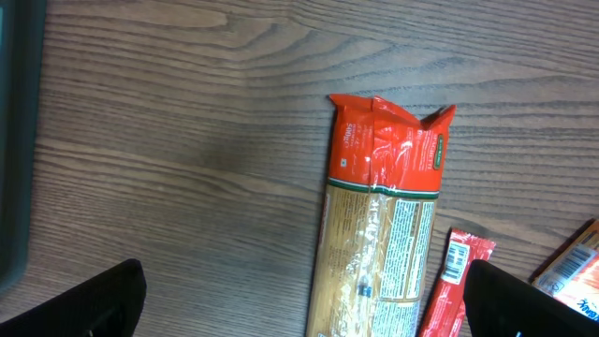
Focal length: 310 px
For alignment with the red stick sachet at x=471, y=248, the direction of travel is right.
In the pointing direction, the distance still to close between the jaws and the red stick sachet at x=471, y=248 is 12 cm.
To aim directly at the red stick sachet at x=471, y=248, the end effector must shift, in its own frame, down.
